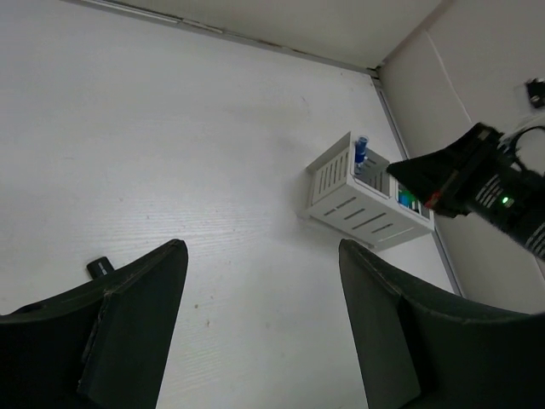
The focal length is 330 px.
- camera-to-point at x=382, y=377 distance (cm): 9.5
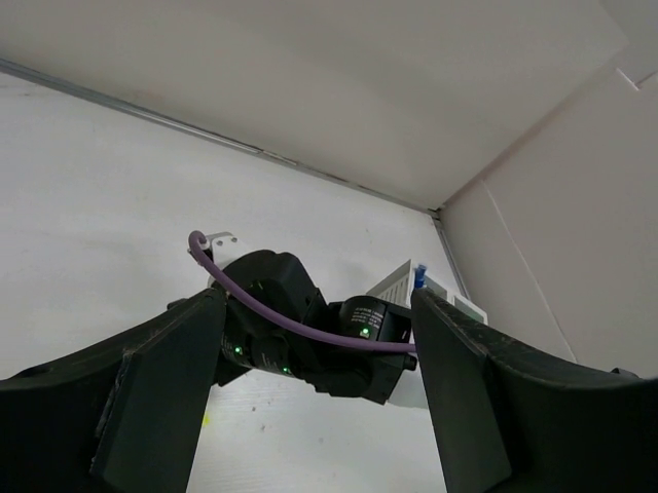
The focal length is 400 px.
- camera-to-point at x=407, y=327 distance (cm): 34.9
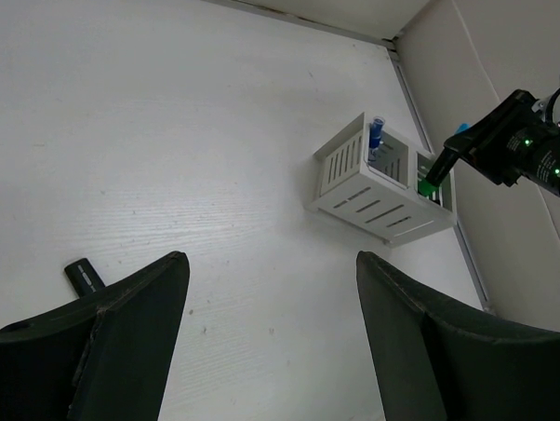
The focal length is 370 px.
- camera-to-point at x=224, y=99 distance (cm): 55.6
